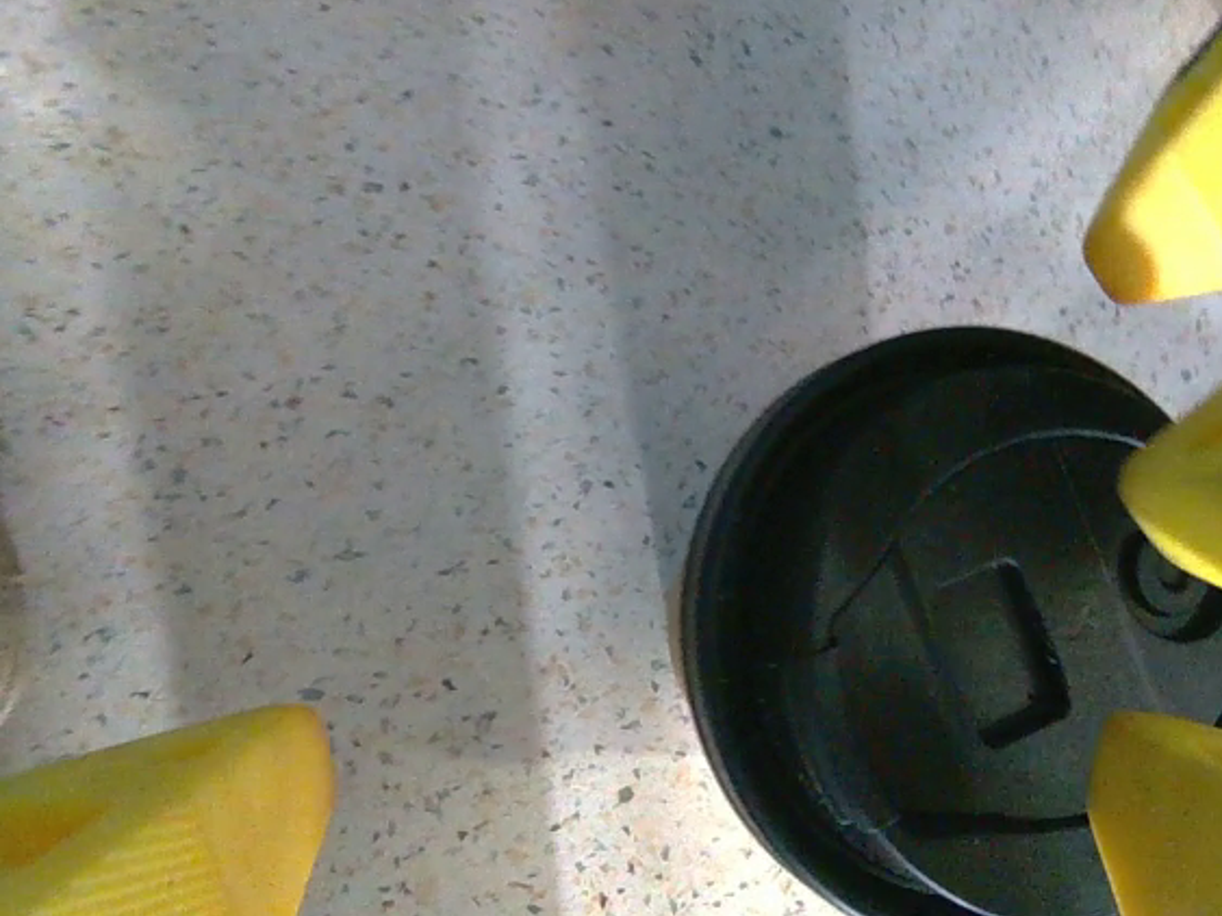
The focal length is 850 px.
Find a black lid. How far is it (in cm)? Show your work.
Position in the image: (927, 598)
Edges: (781, 860), (1153, 404)
Size in the image = √((1153 − 781)² + (860 − 404)²) = 588 px
Physical size ≈ 8.2 cm
Distance from the camera = focal length × physical size / size in the image = 850 × 8.2 / 588 = 11.9 cm
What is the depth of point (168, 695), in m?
0.180
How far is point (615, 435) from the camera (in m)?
0.214
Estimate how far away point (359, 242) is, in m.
0.210
